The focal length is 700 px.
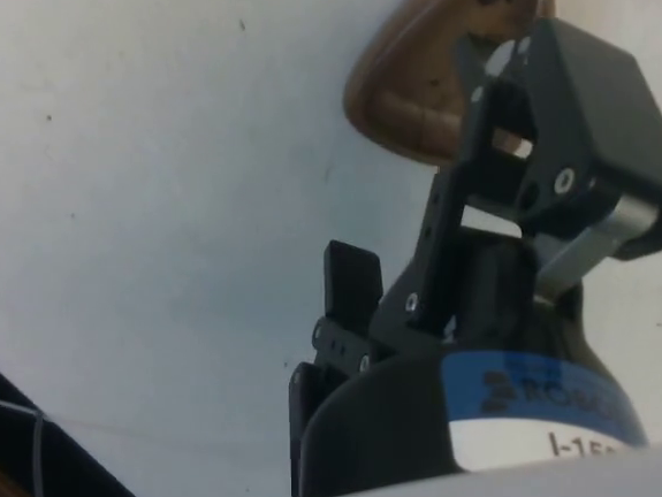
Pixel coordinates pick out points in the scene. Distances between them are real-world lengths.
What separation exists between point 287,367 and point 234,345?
4.0cm

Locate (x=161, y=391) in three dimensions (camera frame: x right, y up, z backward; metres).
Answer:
(-0.126, -0.107, -0.523)

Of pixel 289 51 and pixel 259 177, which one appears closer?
pixel 289 51

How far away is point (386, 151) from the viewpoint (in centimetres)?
33.1

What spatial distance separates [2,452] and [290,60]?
0.64 metres

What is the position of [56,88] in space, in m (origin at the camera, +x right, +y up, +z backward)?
(-0.128, 0.075, -0.329)

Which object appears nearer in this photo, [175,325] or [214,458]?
[175,325]

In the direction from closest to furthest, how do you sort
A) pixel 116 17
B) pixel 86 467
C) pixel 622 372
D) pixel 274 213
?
pixel 116 17
pixel 274 213
pixel 622 372
pixel 86 467

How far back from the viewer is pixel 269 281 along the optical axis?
413 mm

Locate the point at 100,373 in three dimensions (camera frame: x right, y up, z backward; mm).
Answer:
(-169, -92, -514)

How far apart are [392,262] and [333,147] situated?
84 mm

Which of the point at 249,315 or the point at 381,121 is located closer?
the point at 381,121

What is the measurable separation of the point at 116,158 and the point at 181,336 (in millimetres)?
152

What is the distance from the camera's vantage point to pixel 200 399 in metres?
0.53

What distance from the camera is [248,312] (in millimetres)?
438

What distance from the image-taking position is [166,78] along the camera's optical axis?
0.32 m

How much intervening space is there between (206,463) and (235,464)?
26 millimetres

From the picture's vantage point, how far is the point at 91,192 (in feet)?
1.24

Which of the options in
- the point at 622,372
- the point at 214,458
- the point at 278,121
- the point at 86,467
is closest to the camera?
the point at 278,121

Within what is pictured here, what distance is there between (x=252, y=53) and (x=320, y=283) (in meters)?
0.15

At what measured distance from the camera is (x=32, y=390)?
546mm

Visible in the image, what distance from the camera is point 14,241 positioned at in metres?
0.42

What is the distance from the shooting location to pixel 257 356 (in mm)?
472
